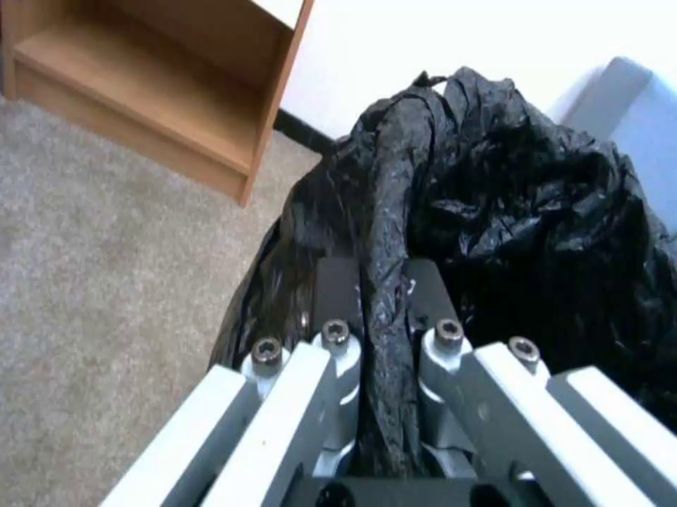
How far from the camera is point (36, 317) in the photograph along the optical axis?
1.246 feet

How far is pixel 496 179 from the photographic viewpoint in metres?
0.185

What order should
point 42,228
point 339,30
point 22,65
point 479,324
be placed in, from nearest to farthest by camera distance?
point 479,324
point 42,228
point 22,65
point 339,30

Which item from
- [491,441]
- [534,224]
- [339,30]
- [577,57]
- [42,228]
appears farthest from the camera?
[577,57]

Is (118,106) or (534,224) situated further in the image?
(118,106)

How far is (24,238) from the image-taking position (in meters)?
0.423

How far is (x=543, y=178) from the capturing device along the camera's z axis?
192 millimetres

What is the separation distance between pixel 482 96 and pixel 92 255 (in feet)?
1.637

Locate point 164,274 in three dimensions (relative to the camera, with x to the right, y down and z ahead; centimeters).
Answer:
(-25.4, 2.4, 49.8)

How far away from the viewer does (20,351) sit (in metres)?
0.354

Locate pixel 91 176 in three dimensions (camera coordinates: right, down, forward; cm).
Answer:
(-38.7, -8.9, 53.0)

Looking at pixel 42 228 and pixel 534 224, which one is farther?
pixel 42 228

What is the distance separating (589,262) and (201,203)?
0.583m

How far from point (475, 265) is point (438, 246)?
0.031 metres

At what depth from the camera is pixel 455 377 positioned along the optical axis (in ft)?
0.244

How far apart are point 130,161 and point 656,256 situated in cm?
68.2

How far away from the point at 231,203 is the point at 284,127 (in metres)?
0.336

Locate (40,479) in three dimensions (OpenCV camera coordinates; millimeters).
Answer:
(-271, 155, 308)

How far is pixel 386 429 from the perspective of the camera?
76 millimetres

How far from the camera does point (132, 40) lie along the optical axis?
2.284 ft

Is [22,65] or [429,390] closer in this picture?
[429,390]

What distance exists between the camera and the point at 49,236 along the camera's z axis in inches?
17.34

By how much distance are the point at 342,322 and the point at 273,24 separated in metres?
0.848
